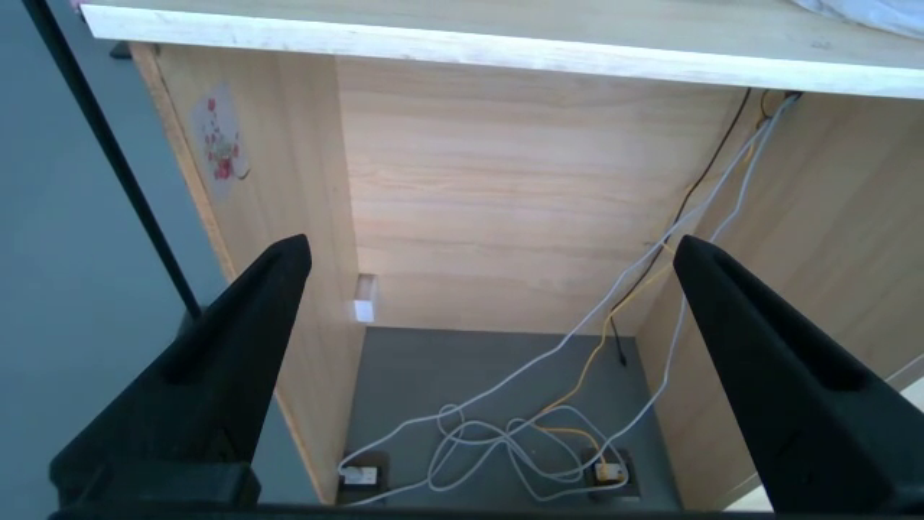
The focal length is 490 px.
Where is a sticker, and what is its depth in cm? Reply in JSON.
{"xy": [223, 156], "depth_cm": 38.4}
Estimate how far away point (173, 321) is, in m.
1.227
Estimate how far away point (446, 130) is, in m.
0.896
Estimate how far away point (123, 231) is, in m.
1.366
